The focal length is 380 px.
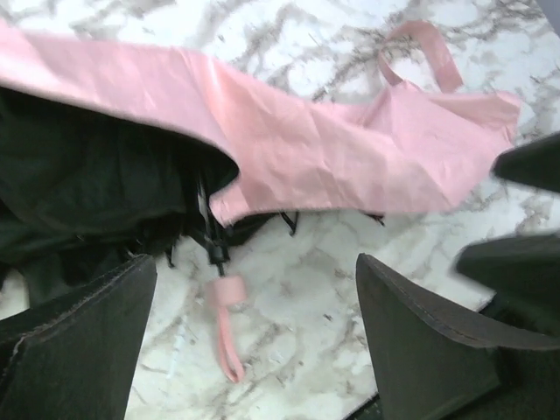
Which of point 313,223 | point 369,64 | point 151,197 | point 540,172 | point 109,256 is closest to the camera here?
point 540,172

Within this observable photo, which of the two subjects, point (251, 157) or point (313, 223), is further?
point (313, 223)

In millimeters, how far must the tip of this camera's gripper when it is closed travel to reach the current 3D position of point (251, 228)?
234

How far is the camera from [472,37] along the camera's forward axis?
51.7 cm

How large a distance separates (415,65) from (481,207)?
19.7 cm

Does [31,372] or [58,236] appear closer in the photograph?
[31,372]

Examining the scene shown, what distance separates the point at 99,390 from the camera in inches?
3.85

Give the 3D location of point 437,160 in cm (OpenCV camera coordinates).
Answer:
(13.2, -4.1, 32.0)

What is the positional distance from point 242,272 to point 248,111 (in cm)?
17.0

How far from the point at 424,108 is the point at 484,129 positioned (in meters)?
0.068

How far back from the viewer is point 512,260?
13.1 centimetres

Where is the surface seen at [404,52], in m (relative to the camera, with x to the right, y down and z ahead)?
(0.158, -0.200, 0.485)

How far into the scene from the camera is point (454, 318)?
0.084 metres

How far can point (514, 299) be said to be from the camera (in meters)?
0.141

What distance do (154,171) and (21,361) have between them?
182mm

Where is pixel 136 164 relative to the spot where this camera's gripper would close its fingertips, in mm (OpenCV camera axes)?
(-78, -48, 81)

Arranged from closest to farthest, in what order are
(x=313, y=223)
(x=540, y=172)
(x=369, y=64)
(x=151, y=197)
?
(x=540, y=172), (x=151, y=197), (x=313, y=223), (x=369, y=64)

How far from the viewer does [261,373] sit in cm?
36.7

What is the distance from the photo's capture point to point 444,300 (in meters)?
0.097

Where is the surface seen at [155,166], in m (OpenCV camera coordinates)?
(-0.079, -0.027, 0.238)

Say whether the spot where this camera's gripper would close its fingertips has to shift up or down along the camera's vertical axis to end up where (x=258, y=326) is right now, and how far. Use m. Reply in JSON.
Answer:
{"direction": "down", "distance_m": 0.096}

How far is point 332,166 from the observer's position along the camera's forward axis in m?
0.256

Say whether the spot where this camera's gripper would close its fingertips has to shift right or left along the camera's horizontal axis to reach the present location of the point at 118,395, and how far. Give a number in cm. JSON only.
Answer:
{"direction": "left", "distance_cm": 3.8}

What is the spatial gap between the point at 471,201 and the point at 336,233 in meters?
0.182

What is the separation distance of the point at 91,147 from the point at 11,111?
46 millimetres

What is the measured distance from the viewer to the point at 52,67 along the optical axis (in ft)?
0.476

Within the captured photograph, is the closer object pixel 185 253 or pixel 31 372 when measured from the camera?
pixel 31 372
